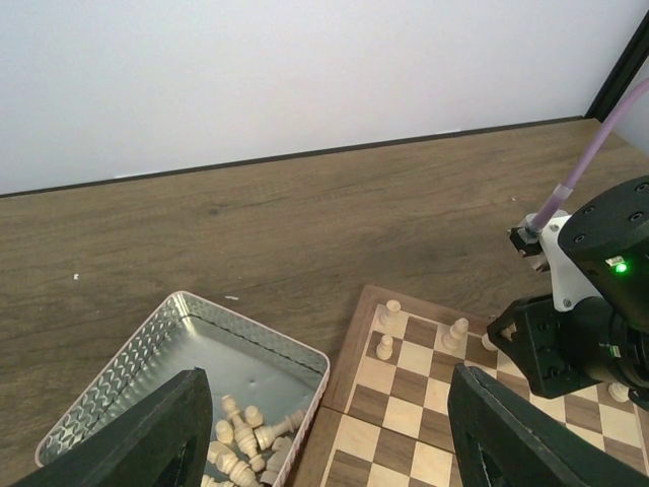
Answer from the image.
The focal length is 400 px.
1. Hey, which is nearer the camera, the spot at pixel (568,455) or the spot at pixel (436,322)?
spot at pixel (568,455)
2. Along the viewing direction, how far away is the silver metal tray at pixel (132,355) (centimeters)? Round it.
36
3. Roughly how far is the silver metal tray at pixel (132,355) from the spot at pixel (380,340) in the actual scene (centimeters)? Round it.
23
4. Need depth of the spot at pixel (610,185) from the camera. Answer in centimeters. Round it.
62
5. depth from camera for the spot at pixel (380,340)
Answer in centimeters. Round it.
39
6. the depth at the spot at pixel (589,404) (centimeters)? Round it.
36
